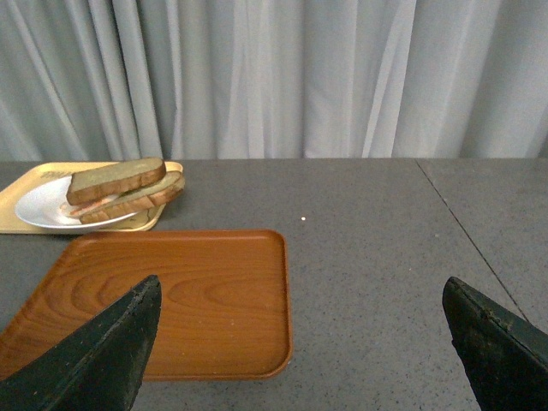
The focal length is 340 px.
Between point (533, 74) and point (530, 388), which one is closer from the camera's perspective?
point (530, 388)

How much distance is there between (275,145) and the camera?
71.3cm

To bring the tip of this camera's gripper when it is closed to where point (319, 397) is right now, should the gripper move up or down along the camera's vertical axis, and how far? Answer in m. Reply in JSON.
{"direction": "down", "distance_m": 0.148}

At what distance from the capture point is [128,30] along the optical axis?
576mm

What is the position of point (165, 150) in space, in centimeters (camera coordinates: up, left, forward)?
(12.8, 23.4, 73.4)

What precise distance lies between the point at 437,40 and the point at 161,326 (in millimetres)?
614

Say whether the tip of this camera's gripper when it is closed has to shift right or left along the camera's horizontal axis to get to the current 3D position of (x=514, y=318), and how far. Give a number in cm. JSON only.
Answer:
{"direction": "right", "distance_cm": 4.8}

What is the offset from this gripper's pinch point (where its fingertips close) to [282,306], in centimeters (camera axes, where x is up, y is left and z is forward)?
(-8.9, -0.1, 29.1)

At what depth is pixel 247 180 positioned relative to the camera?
647mm

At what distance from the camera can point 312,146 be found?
70.2cm

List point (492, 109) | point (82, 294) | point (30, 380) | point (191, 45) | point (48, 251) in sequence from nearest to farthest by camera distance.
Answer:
point (30, 380) → point (82, 294) → point (48, 251) → point (191, 45) → point (492, 109)

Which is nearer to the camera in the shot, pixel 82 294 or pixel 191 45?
pixel 82 294

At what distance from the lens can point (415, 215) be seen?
1.789ft

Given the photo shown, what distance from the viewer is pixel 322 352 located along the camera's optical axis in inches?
13.51

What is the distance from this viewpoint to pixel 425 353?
0.343 metres

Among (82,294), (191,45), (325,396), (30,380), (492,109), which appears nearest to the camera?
(30,380)

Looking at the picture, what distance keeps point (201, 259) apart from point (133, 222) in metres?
0.146

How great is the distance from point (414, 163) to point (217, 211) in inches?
16.64

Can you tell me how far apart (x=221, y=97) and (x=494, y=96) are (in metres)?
0.525

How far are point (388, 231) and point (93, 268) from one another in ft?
1.365

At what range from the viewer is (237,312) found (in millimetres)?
386

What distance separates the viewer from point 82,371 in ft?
0.212

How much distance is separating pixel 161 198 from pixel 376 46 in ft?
1.434

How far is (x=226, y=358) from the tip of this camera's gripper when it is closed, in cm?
27.4

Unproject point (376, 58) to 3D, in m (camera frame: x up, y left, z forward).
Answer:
(0.263, -0.178, 0.590)

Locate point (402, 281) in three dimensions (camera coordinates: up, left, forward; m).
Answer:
(-0.090, -0.161, 0.425)

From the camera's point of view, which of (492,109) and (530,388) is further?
(492,109)
